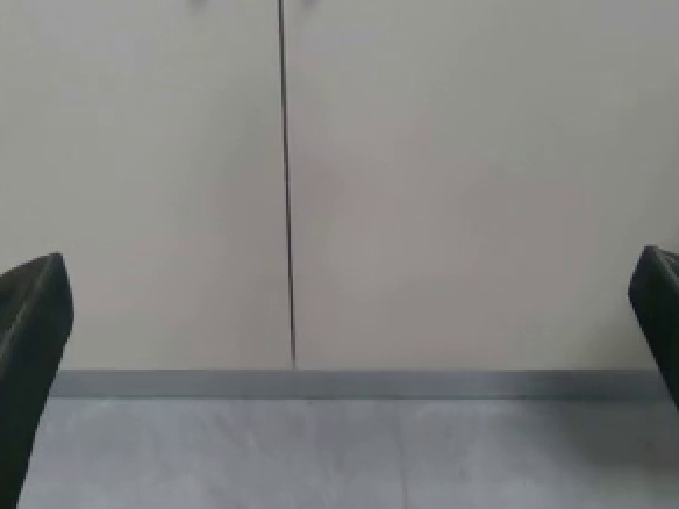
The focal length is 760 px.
what depth is the point at column 505, row 45 at Answer: Looks like 24.2 inches.
What depth would a depth sensor at the camera report for the cabinet doors near column 254, row 94? Answer: The cabinet doors near column 254, row 94 sits about 24.8 inches away.
Do you think the point at column 659, row 203 or the point at column 589, row 396 is closer to the camera? Answer: The point at column 659, row 203, I think.
